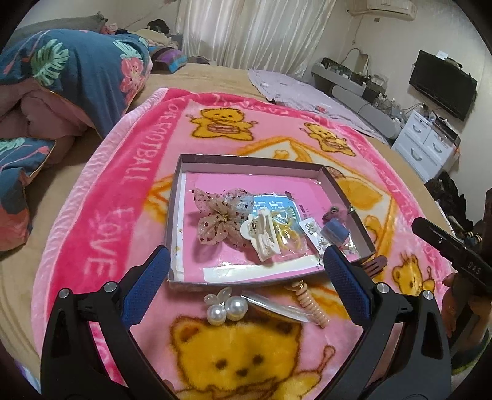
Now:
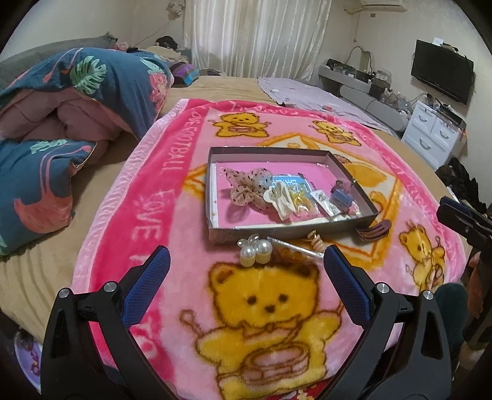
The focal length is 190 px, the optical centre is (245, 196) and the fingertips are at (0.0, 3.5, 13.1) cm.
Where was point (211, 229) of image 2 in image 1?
[171, 282]
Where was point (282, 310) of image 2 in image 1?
[256, 373]
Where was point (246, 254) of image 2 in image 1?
[214, 316]
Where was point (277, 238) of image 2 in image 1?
[254, 289]
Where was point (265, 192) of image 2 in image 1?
[243, 224]
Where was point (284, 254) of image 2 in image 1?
[262, 312]
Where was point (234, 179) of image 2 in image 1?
[204, 205]
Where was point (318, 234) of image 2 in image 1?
[305, 283]
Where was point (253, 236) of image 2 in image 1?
[224, 291]
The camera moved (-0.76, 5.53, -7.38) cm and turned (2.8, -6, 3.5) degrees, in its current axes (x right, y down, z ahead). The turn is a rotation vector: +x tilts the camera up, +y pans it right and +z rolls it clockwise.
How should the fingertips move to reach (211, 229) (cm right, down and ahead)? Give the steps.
Match in image 1: (171, 282)
Lens distortion: too large to triangulate
Estimated depth ≈ 24.2 cm
Right of the camera ≈ -4.5 cm
Down from the camera ≈ 4.3 cm
From the fingertips = (right, down, depth) − fingertips = (-4.5, 4.3, 24.2) − (0.0, 3.5, 13.1) = (-4.5, 0.8, 11.1) cm
Between the fingers? no
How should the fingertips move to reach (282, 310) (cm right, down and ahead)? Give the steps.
Match in image 1: (256, 373)
Lens distortion: too large to triangulate
Estimated depth ≈ 19.8 cm
Right of the camera ≈ 4.6 cm
Down from the camera ≈ 14.0 cm
From the fingertips = (right, down, depth) − fingertips = (4.6, 14.0, 19.8) − (0.0, 3.5, 13.1) = (4.6, 10.5, 6.7) cm
Between the fingers? no
